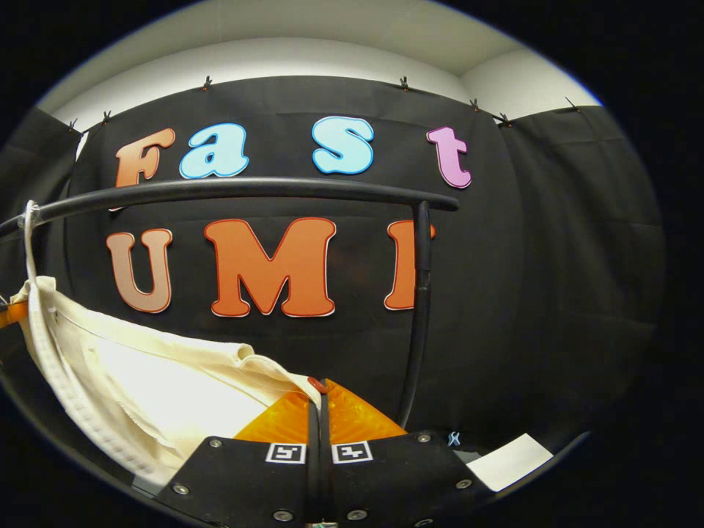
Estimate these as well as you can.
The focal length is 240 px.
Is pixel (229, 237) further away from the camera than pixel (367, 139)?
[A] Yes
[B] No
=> [B]
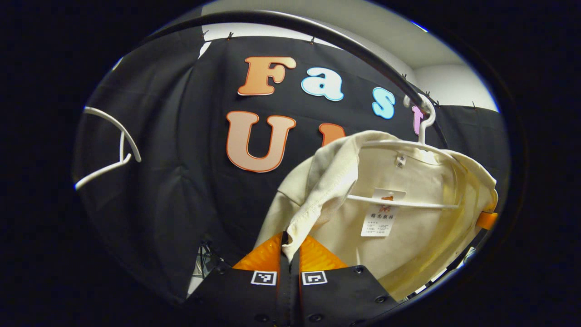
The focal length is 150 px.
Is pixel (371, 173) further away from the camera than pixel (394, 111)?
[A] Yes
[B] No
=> [B]
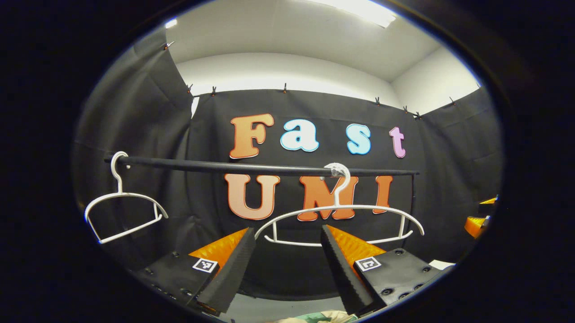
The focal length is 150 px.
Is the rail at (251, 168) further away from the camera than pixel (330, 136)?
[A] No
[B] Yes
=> [A]
